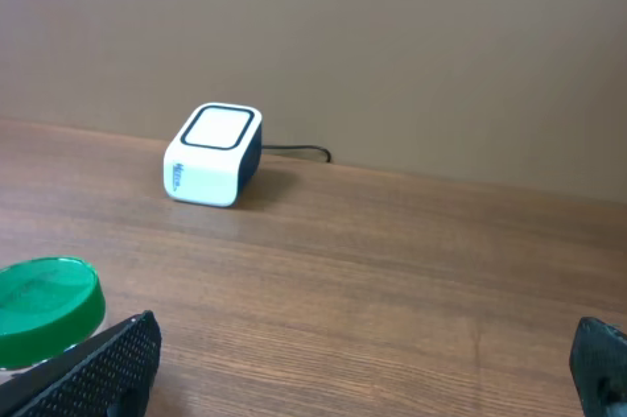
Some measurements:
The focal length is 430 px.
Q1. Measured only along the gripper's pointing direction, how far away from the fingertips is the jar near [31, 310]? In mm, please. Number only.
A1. 101

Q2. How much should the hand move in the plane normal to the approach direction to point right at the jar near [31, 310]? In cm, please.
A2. left: 17.7 and down: 8.4

